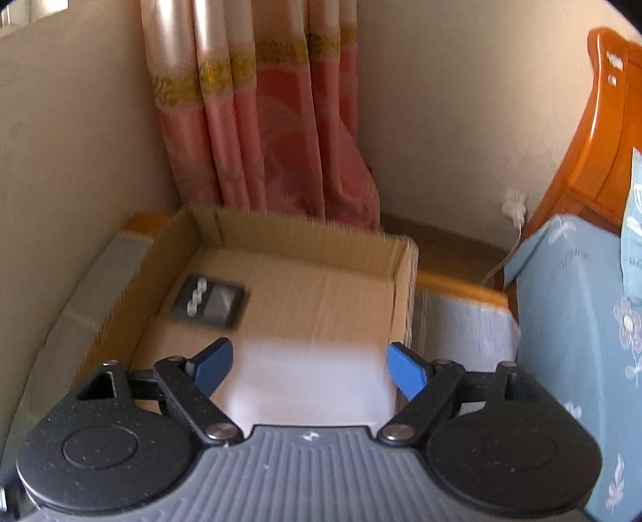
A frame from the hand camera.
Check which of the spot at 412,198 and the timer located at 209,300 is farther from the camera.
The spot at 412,198
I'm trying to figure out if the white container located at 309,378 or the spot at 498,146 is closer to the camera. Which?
The white container located at 309,378
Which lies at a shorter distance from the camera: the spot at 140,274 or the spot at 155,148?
The spot at 140,274
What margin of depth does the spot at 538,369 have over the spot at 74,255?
~0.24 m
